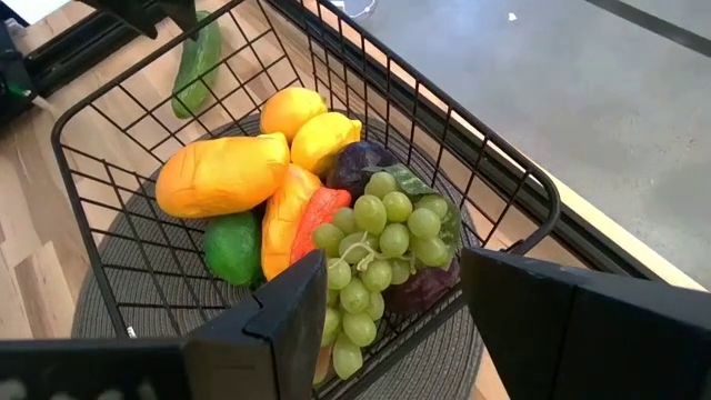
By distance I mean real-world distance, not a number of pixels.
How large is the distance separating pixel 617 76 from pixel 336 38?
135.9cm

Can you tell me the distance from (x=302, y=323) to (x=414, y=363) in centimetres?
22.3

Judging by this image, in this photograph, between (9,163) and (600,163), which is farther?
(600,163)

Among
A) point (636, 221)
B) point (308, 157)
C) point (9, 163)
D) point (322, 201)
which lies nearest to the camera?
point (322, 201)

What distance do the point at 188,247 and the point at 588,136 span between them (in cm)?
133.7

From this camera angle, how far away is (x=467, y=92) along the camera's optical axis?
1.420m

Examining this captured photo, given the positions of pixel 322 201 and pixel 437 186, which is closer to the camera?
pixel 322 201

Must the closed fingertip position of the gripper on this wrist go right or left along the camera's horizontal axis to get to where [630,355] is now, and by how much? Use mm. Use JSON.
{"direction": "right", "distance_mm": 26}

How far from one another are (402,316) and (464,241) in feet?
0.260

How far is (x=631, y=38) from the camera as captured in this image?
138.7cm

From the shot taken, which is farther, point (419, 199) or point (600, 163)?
point (600, 163)

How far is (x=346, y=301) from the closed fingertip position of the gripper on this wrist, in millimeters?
107

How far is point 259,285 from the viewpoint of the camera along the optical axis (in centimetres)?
31.6

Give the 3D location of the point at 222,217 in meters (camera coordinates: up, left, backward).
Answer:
(-0.013, 0.116, -0.298)

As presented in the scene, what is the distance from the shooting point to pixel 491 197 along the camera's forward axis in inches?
12.34

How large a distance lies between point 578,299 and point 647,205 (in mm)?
1351

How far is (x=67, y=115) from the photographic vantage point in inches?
10.44

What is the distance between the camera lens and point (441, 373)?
0.264 meters

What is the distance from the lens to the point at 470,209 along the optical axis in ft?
1.023

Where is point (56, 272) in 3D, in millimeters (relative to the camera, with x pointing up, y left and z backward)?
(-73, 312, -364)

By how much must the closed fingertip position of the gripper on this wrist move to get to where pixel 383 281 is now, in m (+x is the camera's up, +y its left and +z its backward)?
(-0.028, -0.002, -0.100)

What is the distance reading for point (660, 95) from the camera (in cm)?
126.2

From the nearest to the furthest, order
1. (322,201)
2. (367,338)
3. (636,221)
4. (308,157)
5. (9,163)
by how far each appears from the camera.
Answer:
(367,338)
(322,201)
(308,157)
(9,163)
(636,221)

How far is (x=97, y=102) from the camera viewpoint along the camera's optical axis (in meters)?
0.465

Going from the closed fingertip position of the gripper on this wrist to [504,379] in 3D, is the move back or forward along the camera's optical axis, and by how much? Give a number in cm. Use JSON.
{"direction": "back", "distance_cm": 2.6}

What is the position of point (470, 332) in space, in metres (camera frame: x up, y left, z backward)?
(-0.099, -0.081, -0.271)

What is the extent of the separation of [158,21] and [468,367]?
57.8 centimetres
